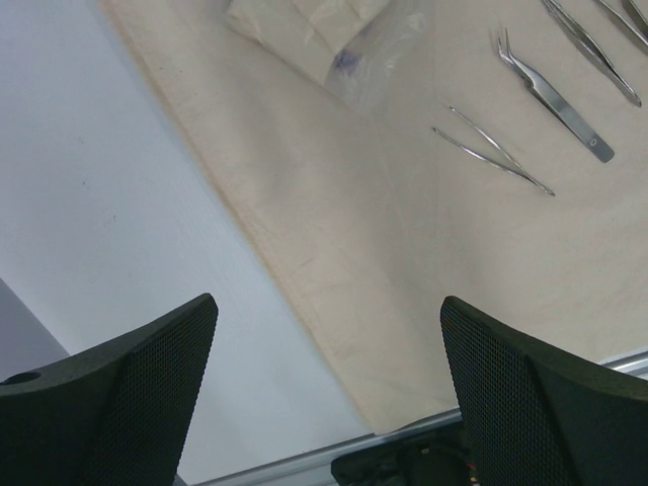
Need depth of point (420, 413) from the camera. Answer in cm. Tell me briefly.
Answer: 37.4 cm or so.
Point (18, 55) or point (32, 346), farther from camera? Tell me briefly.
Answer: Point (32, 346), by depth.
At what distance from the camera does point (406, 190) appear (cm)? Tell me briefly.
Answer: About 28.0 cm from the camera.
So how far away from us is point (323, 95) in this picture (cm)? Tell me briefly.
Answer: I'd say 25.3 cm.
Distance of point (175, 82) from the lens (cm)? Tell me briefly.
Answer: It's roughly 25.1 cm from the lens.
